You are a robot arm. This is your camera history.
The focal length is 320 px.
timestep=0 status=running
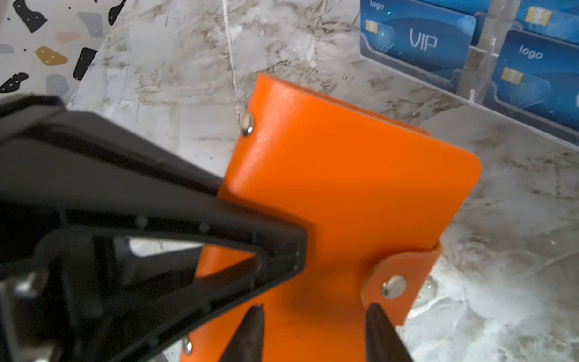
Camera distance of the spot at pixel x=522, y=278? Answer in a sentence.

The camera is separated from the spot at pixel x=522, y=278 by 18.0 cm.

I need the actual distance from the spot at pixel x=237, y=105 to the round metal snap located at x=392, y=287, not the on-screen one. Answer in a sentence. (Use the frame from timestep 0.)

The spot at pixel x=237, y=105 and the round metal snap located at x=392, y=287 sit about 25.2 cm from each other.

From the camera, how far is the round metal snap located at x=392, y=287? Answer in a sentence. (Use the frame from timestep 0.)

The round metal snap located at x=392, y=287 is at a depth of 11.2 cm.

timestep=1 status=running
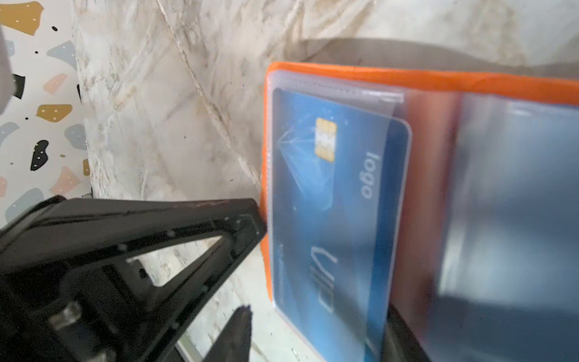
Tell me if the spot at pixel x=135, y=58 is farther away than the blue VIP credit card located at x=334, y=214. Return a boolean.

True

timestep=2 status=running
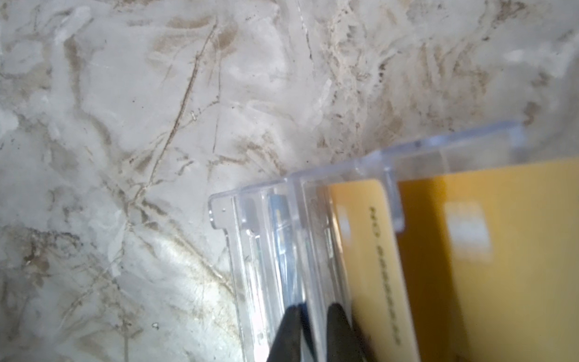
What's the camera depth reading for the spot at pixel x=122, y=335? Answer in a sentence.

The camera sees the spot at pixel x=122, y=335 at a depth of 19.1 cm.

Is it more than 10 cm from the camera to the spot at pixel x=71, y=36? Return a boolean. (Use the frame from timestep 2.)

True

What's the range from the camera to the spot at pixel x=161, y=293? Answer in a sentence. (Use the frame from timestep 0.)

From where the picture was taken, the spot at pixel x=161, y=293 is about 10.9 cm away.

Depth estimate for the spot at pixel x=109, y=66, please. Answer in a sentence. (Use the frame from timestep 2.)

The estimated depth of the spot at pixel x=109, y=66 from the camera is 18.9 cm.

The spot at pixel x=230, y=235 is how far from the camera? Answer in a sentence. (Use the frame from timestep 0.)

Relative to the camera, the spot at pixel x=230, y=235 sits at a depth of 9.2 cm.

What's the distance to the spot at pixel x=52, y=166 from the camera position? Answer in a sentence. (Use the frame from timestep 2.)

Measured from the camera, the spot at pixel x=52, y=166 is 20.3 cm away.

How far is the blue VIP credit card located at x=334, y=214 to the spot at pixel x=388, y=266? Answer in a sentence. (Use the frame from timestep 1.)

The actual distance between the blue VIP credit card located at x=334, y=214 and the spot at pixel x=388, y=266 is close to 2.1 cm.

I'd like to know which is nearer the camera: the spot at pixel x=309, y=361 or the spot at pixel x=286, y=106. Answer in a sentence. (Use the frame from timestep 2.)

Depth-wise, of the spot at pixel x=309, y=361 and the spot at pixel x=286, y=106, the nearer is the spot at pixel x=309, y=361.

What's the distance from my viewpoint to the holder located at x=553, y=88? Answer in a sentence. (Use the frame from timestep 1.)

The distance from the camera to the holder located at x=553, y=88 is 5.8 cm.

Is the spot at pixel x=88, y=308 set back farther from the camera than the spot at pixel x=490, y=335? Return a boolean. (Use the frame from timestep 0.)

False

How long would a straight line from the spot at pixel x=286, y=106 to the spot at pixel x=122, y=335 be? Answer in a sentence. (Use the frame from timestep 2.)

A straight line from the spot at pixel x=286, y=106 to the spot at pixel x=122, y=335 would be 14.8 cm long.

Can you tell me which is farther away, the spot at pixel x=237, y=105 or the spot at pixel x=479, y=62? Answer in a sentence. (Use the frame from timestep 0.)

Between the spot at pixel x=237, y=105 and the spot at pixel x=479, y=62, the object deeper in the scene is the spot at pixel x=237, y=105.

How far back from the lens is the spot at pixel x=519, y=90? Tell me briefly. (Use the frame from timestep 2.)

The spot at pixel x=519, y=90 sits 12.9 cm from the camera.

